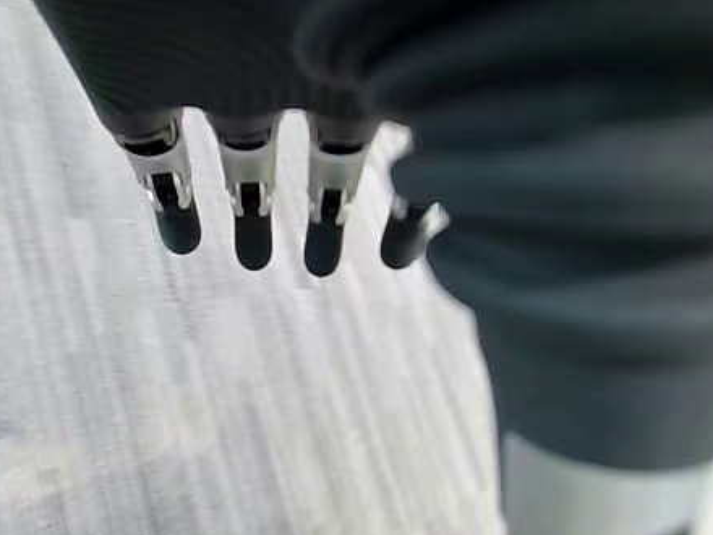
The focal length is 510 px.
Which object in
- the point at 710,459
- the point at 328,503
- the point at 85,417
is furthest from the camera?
the point at 328,503

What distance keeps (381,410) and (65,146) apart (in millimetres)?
592

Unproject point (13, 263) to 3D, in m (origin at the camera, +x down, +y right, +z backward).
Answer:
(-0.004, -0.393, -0.571)

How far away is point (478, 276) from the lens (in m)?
0.09

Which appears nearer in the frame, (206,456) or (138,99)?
(138,99)

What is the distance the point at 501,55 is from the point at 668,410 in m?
0.06

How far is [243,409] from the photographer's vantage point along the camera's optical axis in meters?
0.68

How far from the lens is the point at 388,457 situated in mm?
798

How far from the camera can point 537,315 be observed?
7.8cm

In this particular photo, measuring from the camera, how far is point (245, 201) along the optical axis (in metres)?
0.18

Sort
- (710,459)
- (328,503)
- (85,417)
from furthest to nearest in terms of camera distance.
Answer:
(328,503)
(85,417)
(710,459)

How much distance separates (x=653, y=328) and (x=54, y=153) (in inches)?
28.76

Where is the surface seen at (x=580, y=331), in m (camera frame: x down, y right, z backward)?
(0.010, 0.032, -0.075)

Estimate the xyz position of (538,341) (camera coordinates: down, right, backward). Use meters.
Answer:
(0.012, 0.029, -0.083)

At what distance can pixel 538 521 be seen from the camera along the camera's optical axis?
108 millimetres

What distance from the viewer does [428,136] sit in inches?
3.12

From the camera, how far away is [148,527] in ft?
1.78

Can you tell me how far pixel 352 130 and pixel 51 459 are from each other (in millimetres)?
570

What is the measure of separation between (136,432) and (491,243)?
23.80 inches

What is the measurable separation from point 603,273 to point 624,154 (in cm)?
1.7

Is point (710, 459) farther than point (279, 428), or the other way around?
point (279, 428)

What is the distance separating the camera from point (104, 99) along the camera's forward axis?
0.315ft
